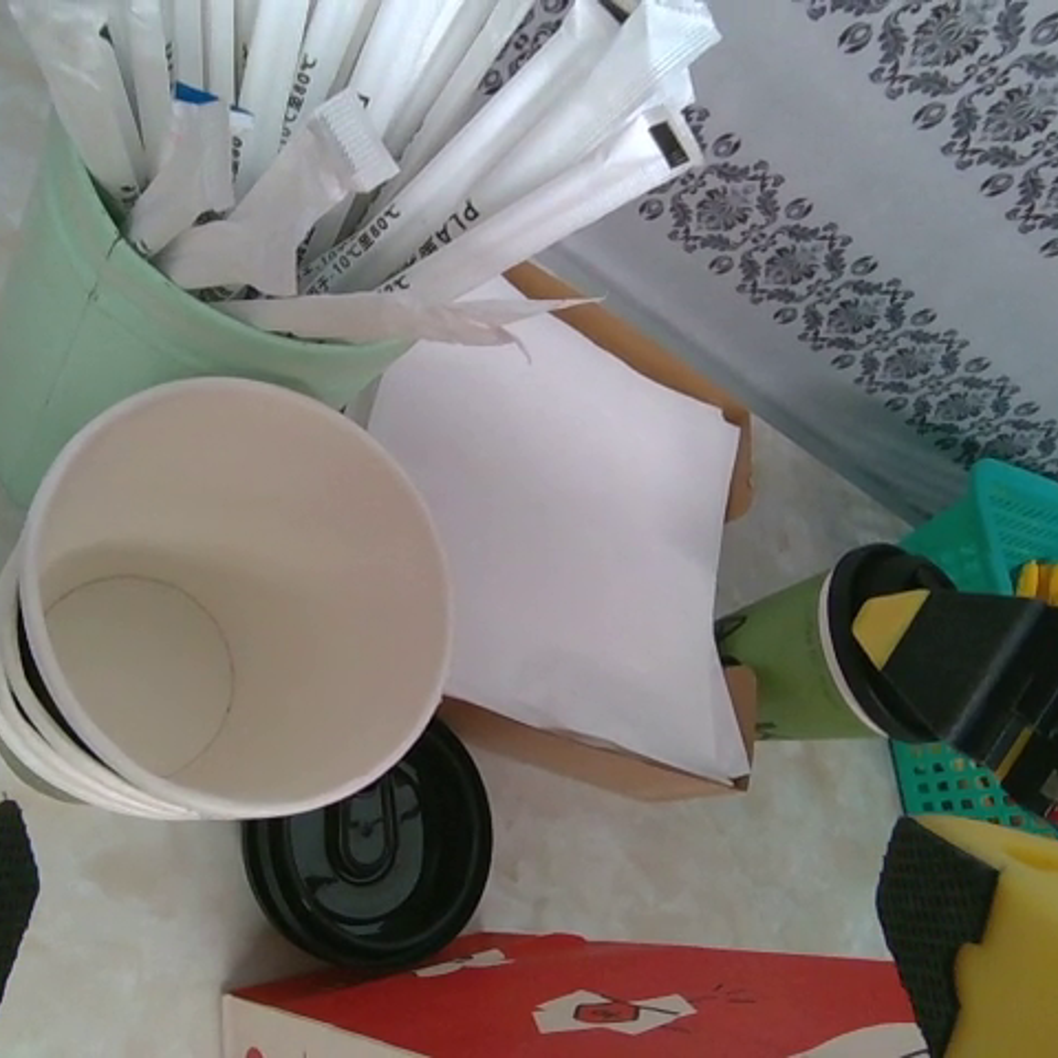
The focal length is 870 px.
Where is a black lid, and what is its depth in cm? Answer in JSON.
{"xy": [369, 880], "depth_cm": 30.5}
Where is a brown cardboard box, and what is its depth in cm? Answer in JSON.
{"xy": [609, 770], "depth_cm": 36.7}
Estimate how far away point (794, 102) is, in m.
0.436
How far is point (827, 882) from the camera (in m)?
0.467
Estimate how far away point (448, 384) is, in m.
0.366
